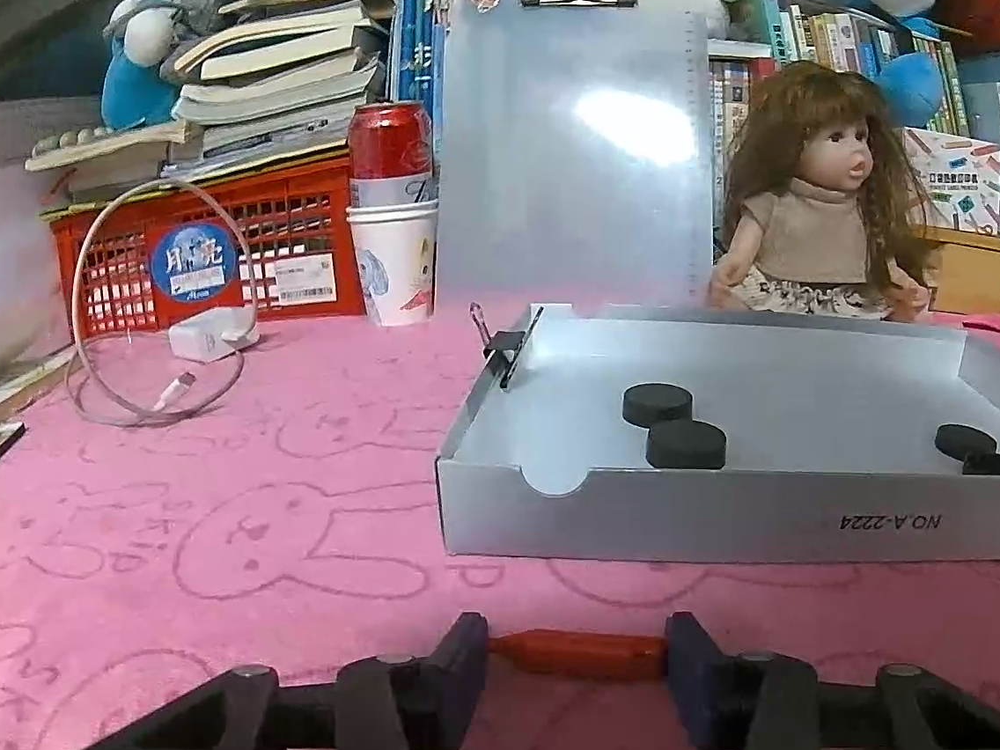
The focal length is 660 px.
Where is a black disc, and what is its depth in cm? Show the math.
Position in the image: (650, 406)
Edges: (622, 405), (692, 405)
Apparent size = 692 - 622 = 70 px
True size: about 3.3 cm
Distance from the camera = focal length * true size / apparent size = 660 * 3.3 / 70 = 31.1 cm
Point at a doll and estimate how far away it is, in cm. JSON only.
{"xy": [820, 183], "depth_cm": 45.9}
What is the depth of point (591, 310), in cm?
40.6
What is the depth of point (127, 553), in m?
0.210
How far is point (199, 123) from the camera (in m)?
0.469
